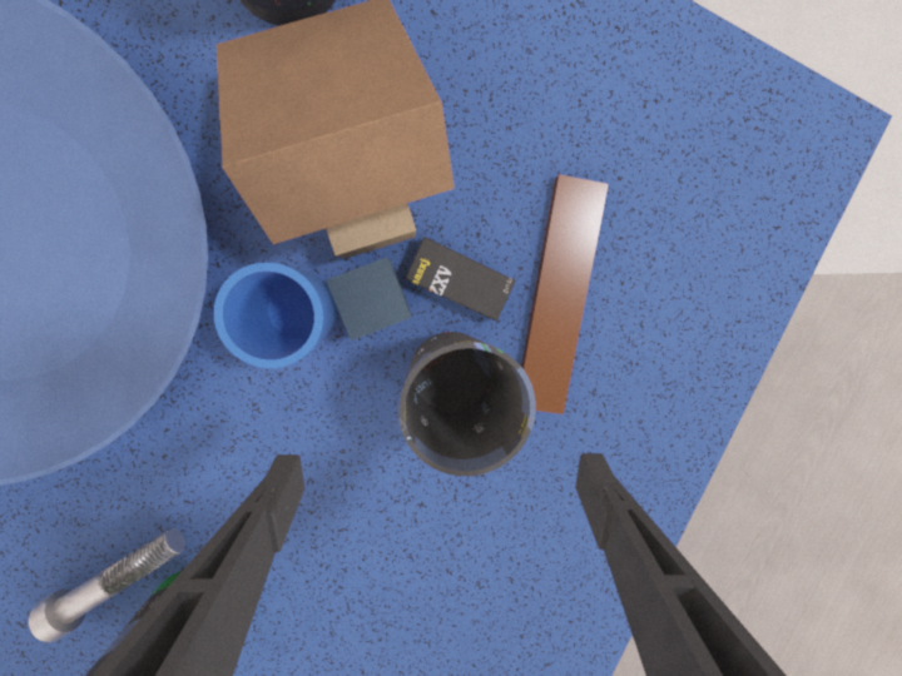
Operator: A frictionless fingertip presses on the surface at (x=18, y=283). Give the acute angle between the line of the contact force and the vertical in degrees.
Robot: 0
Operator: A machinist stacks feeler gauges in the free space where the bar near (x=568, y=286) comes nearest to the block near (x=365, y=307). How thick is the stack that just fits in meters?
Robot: 0.07
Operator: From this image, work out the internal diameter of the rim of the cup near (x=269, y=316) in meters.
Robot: 0.04
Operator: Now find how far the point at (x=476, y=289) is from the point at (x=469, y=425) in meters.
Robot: 0.08
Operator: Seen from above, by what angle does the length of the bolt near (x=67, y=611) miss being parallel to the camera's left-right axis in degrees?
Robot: 32
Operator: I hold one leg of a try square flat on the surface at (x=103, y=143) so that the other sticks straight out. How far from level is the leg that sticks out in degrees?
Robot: 66
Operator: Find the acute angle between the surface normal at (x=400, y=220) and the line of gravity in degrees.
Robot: 0
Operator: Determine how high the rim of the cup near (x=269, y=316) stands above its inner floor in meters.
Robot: 0.06
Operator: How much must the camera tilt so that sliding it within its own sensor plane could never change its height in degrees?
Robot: 9
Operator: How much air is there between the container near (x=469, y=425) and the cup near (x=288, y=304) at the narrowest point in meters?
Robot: 0.04
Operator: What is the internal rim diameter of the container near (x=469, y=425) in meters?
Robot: 0.06
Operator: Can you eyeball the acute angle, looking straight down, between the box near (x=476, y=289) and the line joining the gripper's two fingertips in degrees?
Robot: 25
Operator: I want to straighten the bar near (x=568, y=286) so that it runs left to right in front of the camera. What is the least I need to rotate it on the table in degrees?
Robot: 81
